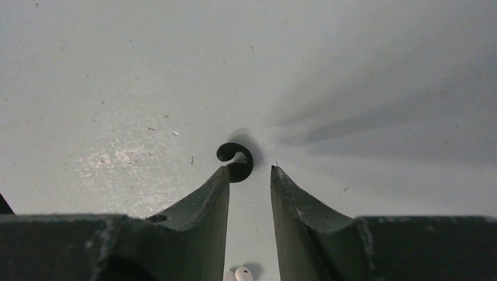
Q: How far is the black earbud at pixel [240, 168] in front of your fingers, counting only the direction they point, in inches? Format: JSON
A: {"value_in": 0.5}
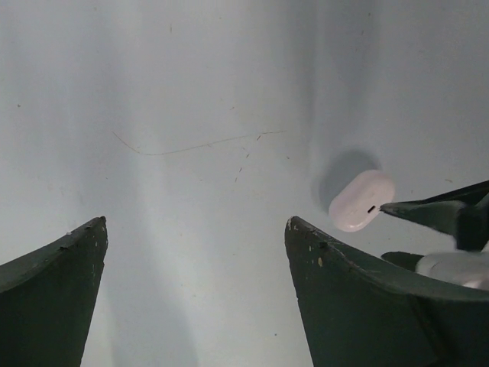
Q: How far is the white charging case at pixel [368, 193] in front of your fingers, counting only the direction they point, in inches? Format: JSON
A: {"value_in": 4.5}
